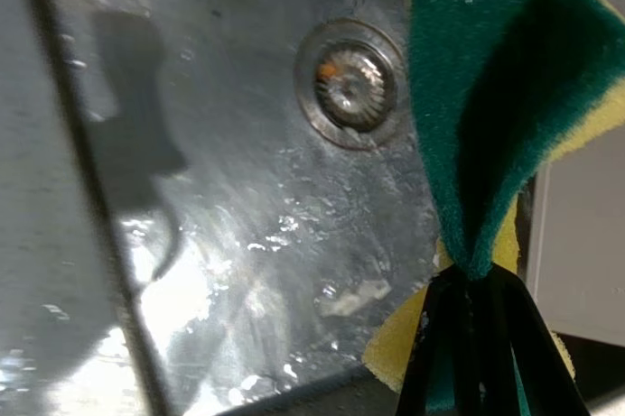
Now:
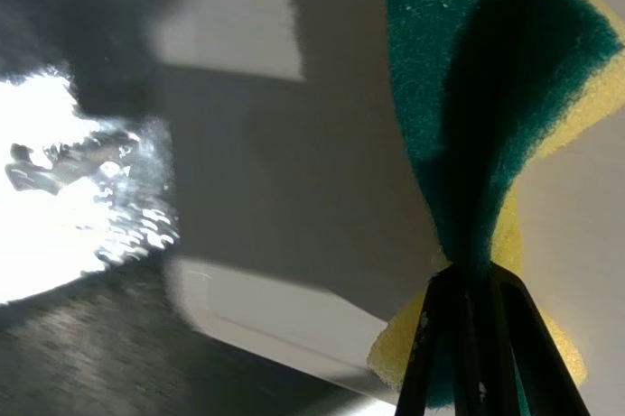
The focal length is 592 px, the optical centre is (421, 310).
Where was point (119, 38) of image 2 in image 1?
[389, 223]
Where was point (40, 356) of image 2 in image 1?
[342, 412]
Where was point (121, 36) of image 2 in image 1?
[390, 221]
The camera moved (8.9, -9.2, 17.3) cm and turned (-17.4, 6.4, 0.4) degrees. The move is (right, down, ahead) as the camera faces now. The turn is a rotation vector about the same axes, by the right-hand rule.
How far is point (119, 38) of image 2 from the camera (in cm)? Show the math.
Match in image 1: (389, 223)
Lens distortion: small
Without the rotation = (389, 223) rotated by (17.4, -6.4, -0.4) degrees = (314, 22)
Parallax in x = 314 − 119 = 195 px
Pixels from centre = 314 − 421 = -107 px
Depth = (focal length × move right − pixels from centre × move ahead) ÷ parallax = (592 × 8.9 − (-107) × 17.3) ÷ 195 = (5268.8 − (-1851.1)) ÷ 195 = 7119.9 ÷ 195 = 36.5 cm
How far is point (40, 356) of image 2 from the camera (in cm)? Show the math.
Match in image 1: (342, 412)
Lens distortion: small
Without the rotation = (342, 412) rotated by (17.4, -6.4, -0.4) degrees = (274, 232)
Parallax in x = 274 − 40 = 234 px
Pixels from centre = 274 − 421 = -147 px
Depth = (focal length × move right − pixels from centre × move ahead) ÷ parallax = (592 × 8.9 − (-147) × 17.3) ÷ 234 = (5268.8 − (-2543.1)) ÷ 234 = 7811.9 ÷ 234 = 33.4 cm
